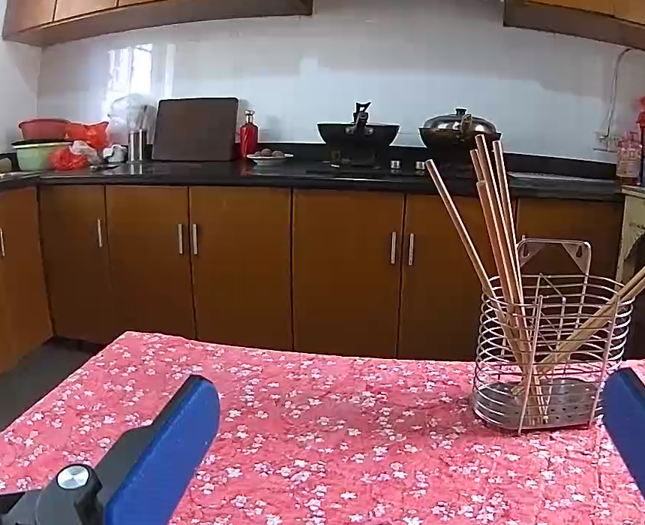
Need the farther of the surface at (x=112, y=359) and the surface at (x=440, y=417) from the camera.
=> The surface at (x=112, y=359)
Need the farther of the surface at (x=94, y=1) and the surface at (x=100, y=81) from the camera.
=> The surface at (x=100, y=81)
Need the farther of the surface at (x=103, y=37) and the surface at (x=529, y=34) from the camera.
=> The surface at (x=103, y=37)
